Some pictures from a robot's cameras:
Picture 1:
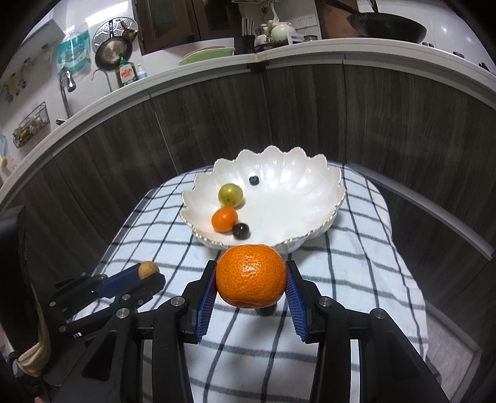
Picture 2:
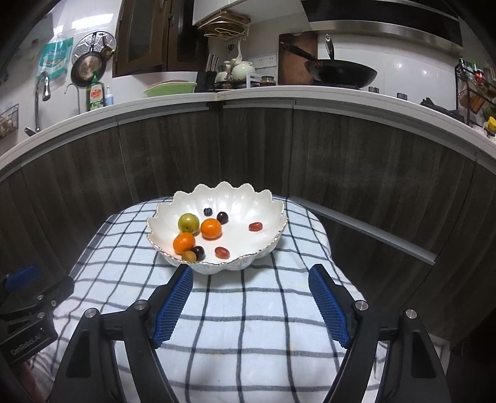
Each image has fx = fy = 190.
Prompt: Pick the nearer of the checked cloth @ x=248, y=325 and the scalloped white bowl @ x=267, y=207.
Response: the checked cloth

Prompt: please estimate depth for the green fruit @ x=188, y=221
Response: around 38.8 cm

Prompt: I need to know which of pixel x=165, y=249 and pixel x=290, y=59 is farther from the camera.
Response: pixel x=290, y=59

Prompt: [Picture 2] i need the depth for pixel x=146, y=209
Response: around 51.8 cm

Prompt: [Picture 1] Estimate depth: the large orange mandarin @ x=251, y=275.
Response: around 9.7 cm

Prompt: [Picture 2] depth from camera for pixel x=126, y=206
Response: around 61.9 cm

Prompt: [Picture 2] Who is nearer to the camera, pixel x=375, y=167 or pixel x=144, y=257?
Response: pixel x=144, y=257

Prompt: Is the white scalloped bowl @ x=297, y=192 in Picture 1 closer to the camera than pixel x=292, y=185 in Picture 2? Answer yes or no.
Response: yes

